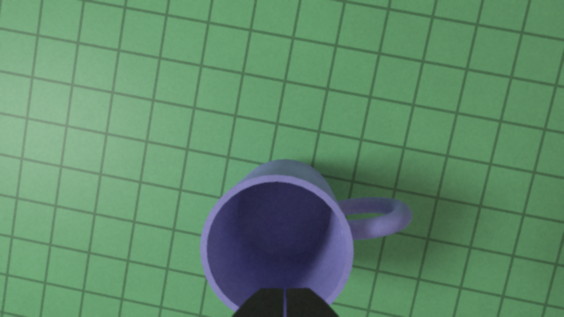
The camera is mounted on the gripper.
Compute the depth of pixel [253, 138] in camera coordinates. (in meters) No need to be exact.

0.25 m

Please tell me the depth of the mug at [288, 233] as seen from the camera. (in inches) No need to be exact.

10 in

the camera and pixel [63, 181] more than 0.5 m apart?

nope

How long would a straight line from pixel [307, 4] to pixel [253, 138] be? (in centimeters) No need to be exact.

10 cm

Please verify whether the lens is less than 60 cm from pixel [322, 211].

yep

